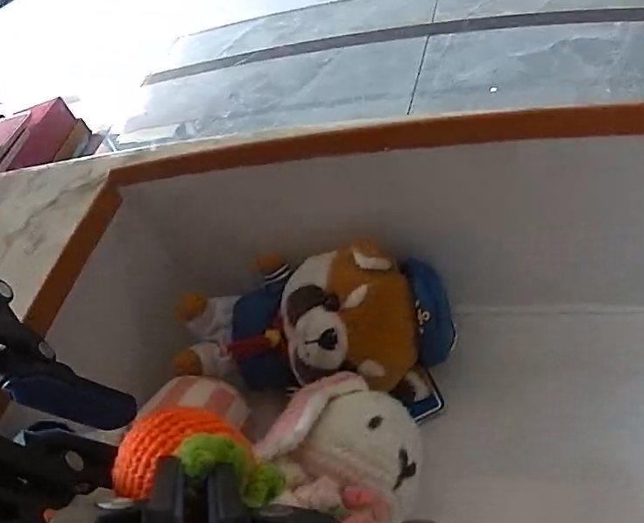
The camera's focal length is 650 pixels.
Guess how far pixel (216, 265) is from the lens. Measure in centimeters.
33.8 centimeters
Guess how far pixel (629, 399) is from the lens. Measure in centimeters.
27.4 centimeters
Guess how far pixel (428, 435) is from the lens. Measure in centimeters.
29.7 centimeters
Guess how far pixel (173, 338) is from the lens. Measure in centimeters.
35.4 centimeters
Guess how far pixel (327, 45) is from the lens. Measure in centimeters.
151.5 centimeters
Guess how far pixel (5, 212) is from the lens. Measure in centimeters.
60.3 centimeters
